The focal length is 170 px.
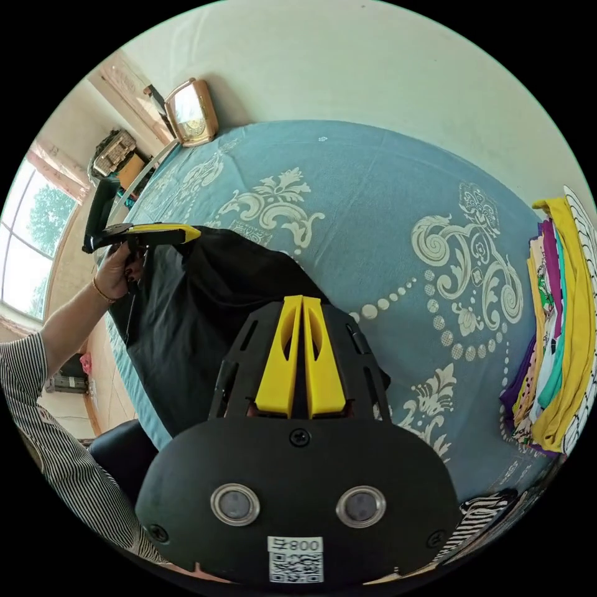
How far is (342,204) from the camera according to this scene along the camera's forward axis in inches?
10.07

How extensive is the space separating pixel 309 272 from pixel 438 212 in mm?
241

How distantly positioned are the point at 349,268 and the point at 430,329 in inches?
5.29

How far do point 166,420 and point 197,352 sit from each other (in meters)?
0.175

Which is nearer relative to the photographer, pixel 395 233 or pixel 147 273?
pixel 395 233

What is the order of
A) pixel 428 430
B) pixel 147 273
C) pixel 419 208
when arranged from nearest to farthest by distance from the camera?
pixel 428 430, pixel 419 208, pixel 147 273

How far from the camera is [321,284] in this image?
23.4cm

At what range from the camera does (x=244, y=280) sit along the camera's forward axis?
0.256 meters

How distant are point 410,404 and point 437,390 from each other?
0.039 metres

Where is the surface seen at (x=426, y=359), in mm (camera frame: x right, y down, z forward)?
(153, 68, 174)

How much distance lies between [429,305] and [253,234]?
0.976ft

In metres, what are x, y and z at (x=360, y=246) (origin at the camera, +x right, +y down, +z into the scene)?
(0.085, -0.081, 0.232)

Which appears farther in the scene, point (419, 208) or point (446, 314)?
point (419, 208)

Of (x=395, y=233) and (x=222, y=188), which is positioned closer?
(x=395, y=233)

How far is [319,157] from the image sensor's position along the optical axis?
0.976 feet

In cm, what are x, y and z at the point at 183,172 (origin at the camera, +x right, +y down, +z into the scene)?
(-47.9, -53.1, 49.1)

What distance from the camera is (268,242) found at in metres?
0.276

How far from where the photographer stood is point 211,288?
265 mm

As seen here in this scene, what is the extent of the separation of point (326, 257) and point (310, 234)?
0.049 metres

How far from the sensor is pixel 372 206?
0.241 metres

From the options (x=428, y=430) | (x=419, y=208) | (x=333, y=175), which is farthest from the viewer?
(x=333, y=175)

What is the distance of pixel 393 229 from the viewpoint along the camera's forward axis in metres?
0.224

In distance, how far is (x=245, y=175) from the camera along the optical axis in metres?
0.346
